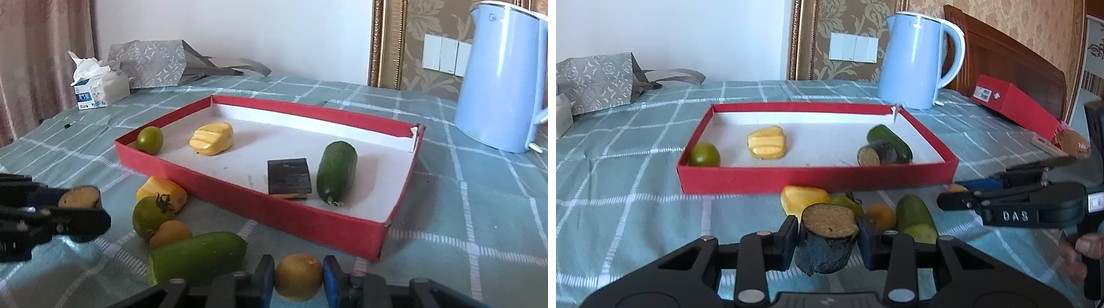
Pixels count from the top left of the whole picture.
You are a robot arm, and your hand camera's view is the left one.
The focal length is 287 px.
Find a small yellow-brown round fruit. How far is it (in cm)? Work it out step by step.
Location: (298, 276)
Edges: (298, 252), (298, 302)
Apparent size = 302 − 252 = 50 px
Real size ≈ 2.2 cm
Distance = focal length × real size / apparent size = 287 × 2.2 / 50 = 12.6 cm
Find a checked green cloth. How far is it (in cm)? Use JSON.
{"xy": [500, 226], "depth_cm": 21.7}
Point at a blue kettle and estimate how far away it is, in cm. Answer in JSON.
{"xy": [507, 77], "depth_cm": 31.7}
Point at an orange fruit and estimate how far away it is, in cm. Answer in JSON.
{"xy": [170, 233], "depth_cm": 17.6}
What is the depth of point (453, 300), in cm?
7.1
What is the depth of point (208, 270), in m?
0.159
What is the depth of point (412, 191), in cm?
26.3
